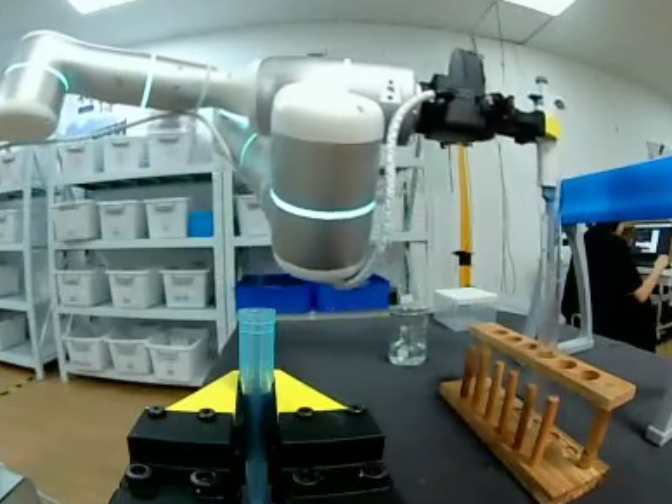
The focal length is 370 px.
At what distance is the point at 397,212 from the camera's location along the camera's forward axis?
2.074m

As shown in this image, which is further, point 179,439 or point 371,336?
point 371,336

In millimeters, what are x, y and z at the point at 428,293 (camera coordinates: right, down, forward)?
(559, 245, 2133)

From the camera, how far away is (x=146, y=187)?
91.01 inches

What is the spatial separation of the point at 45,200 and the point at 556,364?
293.5cm

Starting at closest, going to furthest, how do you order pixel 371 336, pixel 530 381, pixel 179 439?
pixel 179 439 < pixel 530 381 < pixel 371 336

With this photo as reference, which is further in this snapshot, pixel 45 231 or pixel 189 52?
pixel 189 52

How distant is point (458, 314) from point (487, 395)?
1.090 ft

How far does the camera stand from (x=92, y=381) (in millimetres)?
1932

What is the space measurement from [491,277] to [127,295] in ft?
8.360

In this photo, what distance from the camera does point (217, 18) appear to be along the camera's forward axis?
88.97 inches

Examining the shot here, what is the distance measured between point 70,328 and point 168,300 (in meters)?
0.855

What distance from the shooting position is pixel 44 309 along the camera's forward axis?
203.3 centimetres

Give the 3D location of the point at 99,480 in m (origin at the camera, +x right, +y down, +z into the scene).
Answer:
(-0.877, 0.942, 1.018)

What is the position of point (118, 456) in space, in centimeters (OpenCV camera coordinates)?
(-90.1, 92.9, 121.8)

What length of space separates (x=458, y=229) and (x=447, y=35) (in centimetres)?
162.3

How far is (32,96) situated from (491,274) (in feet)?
9.371

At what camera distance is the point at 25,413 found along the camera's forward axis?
4.320 ft

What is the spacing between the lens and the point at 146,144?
6.407 ft

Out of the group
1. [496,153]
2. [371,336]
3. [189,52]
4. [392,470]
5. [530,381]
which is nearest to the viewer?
[392,470]

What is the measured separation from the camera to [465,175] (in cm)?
202.0

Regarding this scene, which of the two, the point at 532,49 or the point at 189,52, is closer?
the point at 189,52

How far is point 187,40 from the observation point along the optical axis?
2.379m
